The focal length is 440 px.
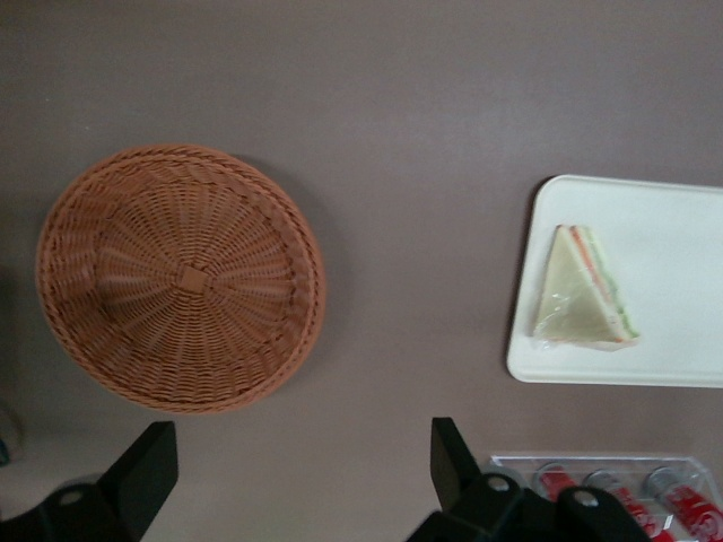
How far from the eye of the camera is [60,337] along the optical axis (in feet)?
1.518

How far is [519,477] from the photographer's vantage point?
0.621 m

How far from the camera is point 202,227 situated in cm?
48.4

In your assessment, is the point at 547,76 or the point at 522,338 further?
the point at 522,338

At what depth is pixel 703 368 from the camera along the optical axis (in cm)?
59.4

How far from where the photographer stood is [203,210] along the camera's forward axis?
1.574ft

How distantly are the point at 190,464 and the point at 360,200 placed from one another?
16.19 inches

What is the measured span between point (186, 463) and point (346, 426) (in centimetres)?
21.6

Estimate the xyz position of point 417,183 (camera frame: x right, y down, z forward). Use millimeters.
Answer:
(60, -106, 499)

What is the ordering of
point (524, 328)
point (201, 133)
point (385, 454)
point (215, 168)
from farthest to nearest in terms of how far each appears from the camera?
point (385, 454) > point (524, 328) > point (201, 133) > point (215, 168)

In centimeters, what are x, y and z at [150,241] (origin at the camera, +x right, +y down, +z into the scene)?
(-23.7, -4.0, 48.4)

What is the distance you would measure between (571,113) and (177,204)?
1.476ft

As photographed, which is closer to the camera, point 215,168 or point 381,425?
point 215,168

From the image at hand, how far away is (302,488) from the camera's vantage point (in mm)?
598

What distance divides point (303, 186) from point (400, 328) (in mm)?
207

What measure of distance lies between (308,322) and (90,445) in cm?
34.4

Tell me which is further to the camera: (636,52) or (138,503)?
(636,52)

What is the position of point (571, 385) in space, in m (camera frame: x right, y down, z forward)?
(0.278, 0.147, 0.588)

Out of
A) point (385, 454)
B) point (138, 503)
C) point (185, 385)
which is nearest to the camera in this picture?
point (138, 503)

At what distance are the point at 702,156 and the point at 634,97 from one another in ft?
0.377

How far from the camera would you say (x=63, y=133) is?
45.7 centimetres

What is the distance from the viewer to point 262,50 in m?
0.451

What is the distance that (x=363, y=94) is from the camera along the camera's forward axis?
0.470 metres
